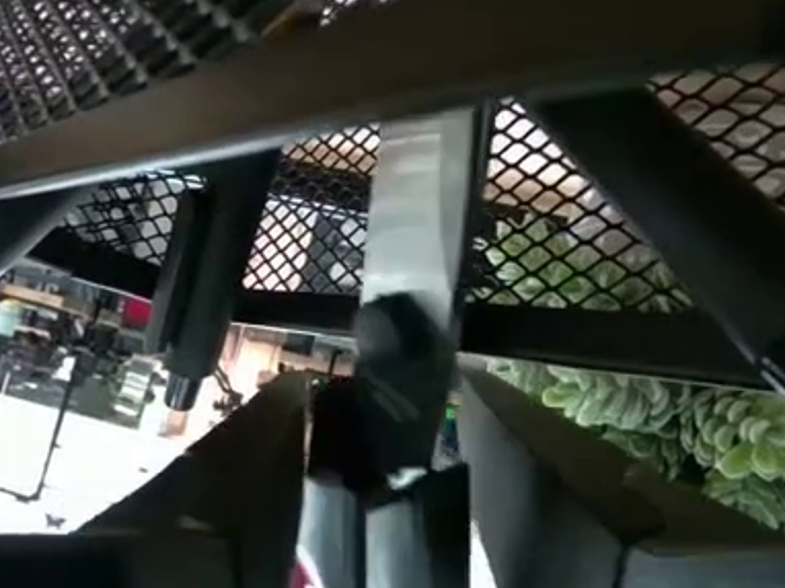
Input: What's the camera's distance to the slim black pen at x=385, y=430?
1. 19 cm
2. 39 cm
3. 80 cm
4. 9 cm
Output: 4.
